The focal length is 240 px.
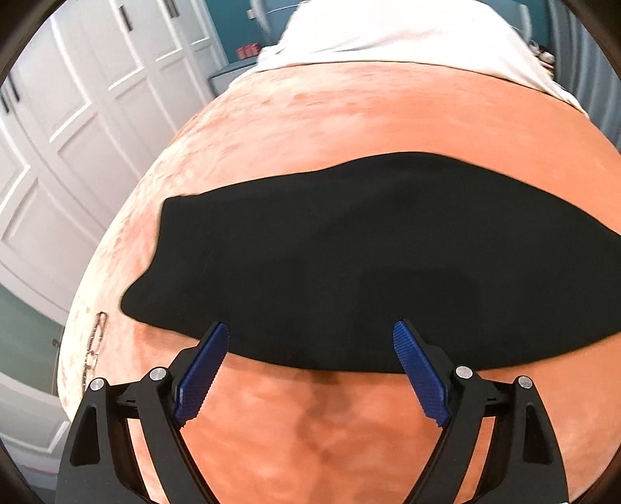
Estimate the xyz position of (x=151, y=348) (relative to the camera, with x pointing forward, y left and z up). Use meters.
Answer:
(0.176, 0.149, -0.081)

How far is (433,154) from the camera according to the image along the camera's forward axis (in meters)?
0.205

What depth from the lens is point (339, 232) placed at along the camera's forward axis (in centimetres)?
19.8

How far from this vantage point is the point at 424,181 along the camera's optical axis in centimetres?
20.3

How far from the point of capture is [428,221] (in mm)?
186

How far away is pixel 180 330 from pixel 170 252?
0.094m

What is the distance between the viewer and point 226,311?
182 millimetres

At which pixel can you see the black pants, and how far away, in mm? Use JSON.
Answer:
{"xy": [369, 252], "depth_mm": 183}

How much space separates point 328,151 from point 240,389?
27.8 centimetres

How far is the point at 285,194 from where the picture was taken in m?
0.236

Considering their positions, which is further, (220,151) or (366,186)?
(220,151)

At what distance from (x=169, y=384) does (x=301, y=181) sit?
22.0 cm

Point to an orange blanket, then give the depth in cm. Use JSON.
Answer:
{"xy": [349, 116], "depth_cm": 33.3}

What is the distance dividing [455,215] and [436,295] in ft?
0.263

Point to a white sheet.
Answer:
[408, 35]

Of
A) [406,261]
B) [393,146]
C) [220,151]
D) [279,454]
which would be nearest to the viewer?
[279,454]

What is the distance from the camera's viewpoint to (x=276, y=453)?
4.78 inches

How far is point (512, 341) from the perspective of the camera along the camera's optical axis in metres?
0.124

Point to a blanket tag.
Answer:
(95,344)

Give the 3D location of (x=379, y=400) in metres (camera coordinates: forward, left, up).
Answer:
(0.132, -0.043, -0.089)
